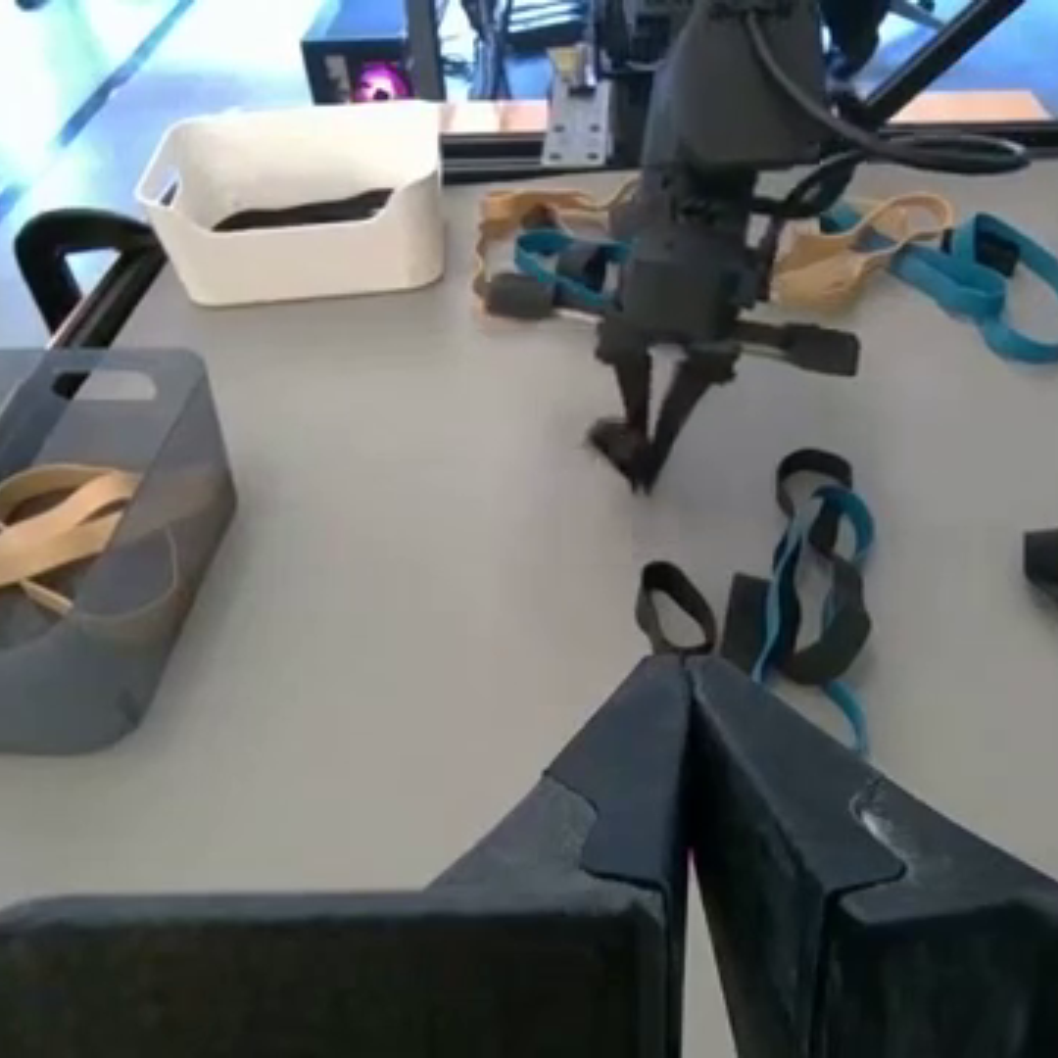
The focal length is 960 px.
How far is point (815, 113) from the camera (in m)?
0.35
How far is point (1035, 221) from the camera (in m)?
0.69
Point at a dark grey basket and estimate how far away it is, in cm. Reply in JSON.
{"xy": [13, 680], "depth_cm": 36.3}
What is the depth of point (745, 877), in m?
0.08
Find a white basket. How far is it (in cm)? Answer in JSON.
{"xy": [274, 160], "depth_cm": 72.2}
